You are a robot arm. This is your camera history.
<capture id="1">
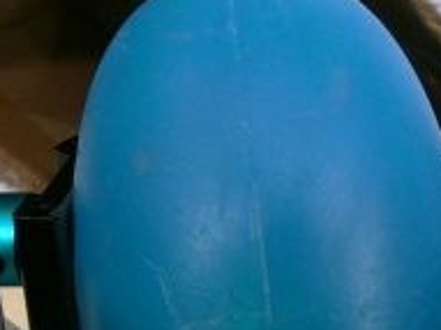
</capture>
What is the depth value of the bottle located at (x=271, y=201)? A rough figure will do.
around 69 mm
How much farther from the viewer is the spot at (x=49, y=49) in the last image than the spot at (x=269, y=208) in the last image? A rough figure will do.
around 116 mm
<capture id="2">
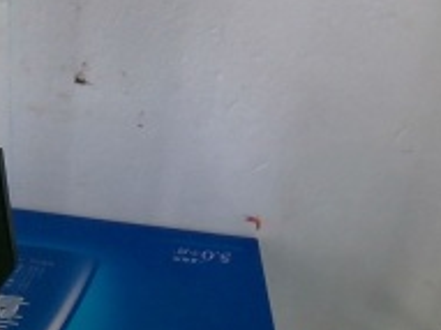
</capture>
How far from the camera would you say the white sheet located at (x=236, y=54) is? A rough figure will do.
around 281 mm
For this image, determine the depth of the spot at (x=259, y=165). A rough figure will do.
around 304 mm
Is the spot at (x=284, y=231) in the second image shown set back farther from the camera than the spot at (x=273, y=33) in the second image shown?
yes
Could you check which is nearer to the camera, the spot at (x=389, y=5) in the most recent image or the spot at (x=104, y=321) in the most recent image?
the spot at (x=104, y=321) in the most recent image
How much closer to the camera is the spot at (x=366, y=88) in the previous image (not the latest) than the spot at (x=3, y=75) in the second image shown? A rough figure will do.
203 mm
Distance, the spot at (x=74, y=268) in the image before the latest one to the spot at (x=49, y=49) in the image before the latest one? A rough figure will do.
around 128 mm
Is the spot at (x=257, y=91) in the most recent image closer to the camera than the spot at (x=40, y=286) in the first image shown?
no
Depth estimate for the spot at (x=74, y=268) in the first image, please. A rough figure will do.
around 79 mm
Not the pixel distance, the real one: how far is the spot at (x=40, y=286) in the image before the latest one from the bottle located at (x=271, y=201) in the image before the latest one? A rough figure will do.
around 40 mm
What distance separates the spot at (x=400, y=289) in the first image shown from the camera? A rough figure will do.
around 69 mm
